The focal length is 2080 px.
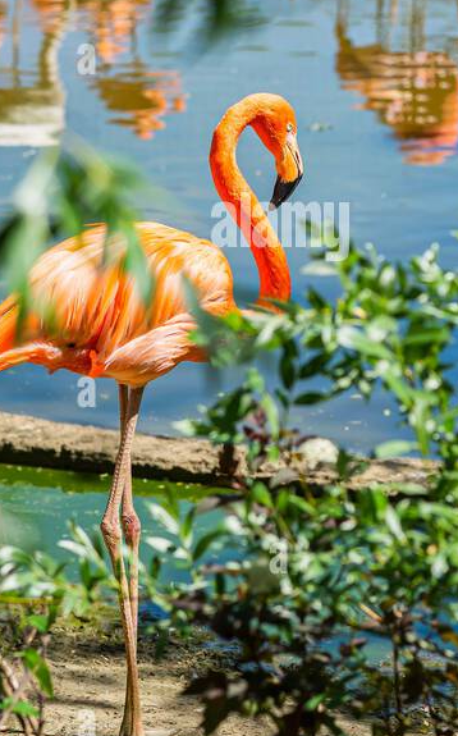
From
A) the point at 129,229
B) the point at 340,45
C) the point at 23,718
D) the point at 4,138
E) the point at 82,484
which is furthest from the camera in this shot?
the point at 340,45

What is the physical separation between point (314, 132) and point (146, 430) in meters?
3.94

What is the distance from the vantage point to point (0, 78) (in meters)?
11.2

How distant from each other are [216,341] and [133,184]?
33 cm

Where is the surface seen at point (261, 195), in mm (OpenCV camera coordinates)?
(140, -744, 8922)

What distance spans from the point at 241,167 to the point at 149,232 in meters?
5.30

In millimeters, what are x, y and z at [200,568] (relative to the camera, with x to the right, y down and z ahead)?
(-33, 233, 2425)

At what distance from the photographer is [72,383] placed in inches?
269

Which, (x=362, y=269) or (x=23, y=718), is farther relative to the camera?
(x=23, y=718)

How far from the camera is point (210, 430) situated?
7.46 ft

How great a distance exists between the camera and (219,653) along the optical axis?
4.76 metres

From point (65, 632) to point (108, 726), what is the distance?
0.62 meters

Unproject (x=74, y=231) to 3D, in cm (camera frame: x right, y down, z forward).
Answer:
(-12, -10, 158)

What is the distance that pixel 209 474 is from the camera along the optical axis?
18.5 feet

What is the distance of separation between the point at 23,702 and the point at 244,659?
0.94ft

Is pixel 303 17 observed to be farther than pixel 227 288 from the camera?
Yes

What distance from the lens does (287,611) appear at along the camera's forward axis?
7.90 feet

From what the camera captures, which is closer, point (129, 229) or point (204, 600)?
point (129, 229)

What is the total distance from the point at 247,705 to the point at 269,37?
10074mm

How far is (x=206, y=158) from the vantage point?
9.83 meters

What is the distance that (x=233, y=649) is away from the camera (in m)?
4.74

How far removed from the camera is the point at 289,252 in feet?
26.6

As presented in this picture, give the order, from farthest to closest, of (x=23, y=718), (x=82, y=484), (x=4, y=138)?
(x=4, y=138), (x=82, y=484), (x=23, y=718)
